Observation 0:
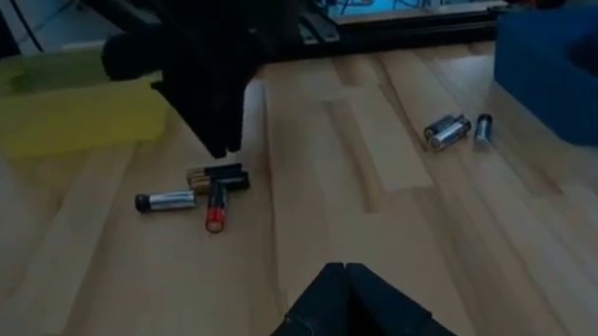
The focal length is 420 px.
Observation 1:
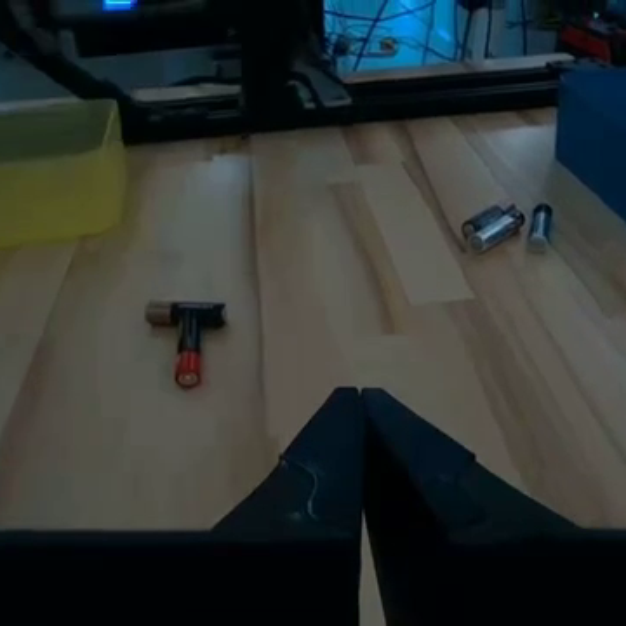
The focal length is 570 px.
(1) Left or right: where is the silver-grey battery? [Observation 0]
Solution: left
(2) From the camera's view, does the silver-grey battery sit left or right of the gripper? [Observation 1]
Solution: right
